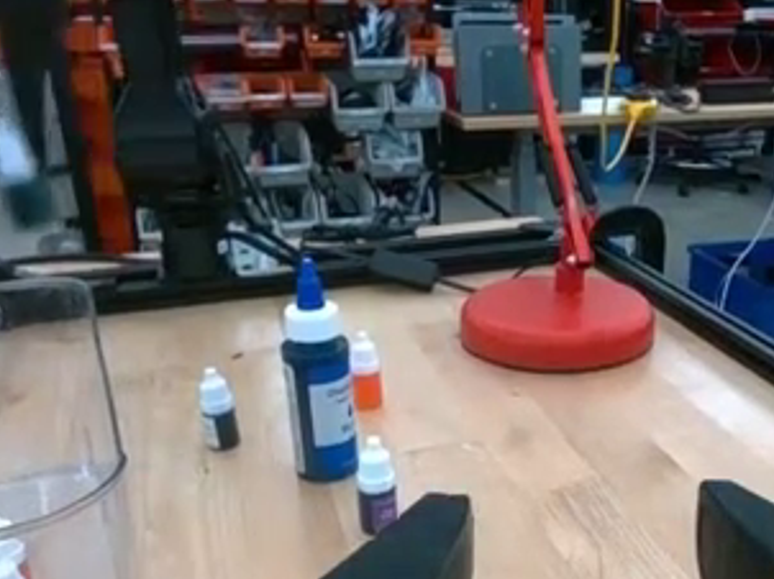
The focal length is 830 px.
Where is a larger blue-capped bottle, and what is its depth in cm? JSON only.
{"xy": [319, 380], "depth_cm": 43.1}
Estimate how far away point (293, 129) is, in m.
2.31
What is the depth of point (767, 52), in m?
3.22
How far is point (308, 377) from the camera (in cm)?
43.0
